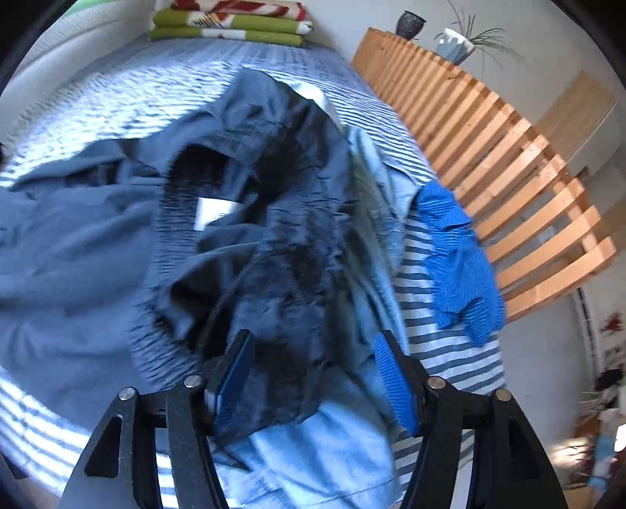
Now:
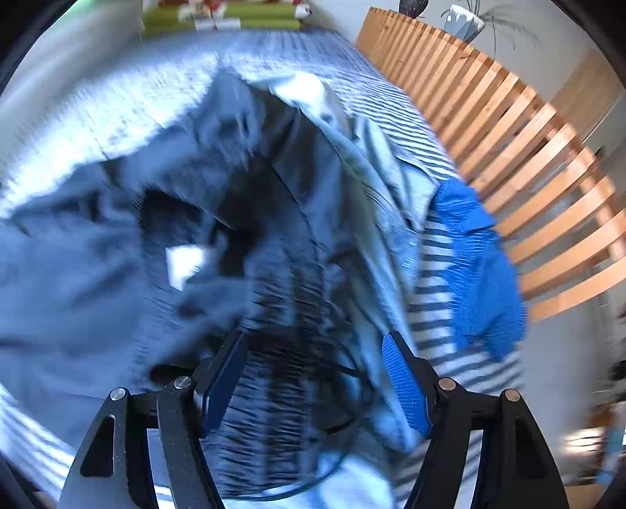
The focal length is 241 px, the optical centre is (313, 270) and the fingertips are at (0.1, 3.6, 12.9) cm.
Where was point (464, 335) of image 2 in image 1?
[444, 312]
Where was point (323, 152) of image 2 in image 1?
[333, 134]
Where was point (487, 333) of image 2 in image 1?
[466, 315]
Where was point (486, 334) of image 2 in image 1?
[465, 318]
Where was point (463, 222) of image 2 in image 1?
[442, 219]
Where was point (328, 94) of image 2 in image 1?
[327, 104]
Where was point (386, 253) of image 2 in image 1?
[374, 235]
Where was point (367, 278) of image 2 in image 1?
[359, 249]
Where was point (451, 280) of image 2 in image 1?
[431, 267]
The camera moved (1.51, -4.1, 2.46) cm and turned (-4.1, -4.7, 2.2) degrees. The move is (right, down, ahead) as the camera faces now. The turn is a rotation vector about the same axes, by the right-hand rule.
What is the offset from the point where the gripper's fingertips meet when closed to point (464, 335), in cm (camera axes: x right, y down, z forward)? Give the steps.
Match in image 1: (444, 312)
Lens distortion: too large to triangulate
Depth by eye ≈ 22.2 cm
Right of the camera ≈ 16.6 cm
Down from the camera ≈ 7.2 cm
Offset = (right, down, depth) - fingertips = (16.6, 7.2, 22.2) - (0.1, 3.6, 12.9) = (16.5, 3.6, 9.3) cm
Would the fingertips close on that exact spot? no
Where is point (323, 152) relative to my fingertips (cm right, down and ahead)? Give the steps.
Match in image 1: (333, 134)
Lens distortion: too large to triangulate
Depth by eye ≈ 17.0 cm
Right of the camera ≈ 0.7 cm
Down from the camera ≈ -9.1 cm
Offset = (right, down, depth) - fingertips = (0.7, -9.1, 17.0) - (0.1, 3.6, 12.9) = (0.6, -12.7, 4.1) cm
Would the fingertips close on that exact spot? no
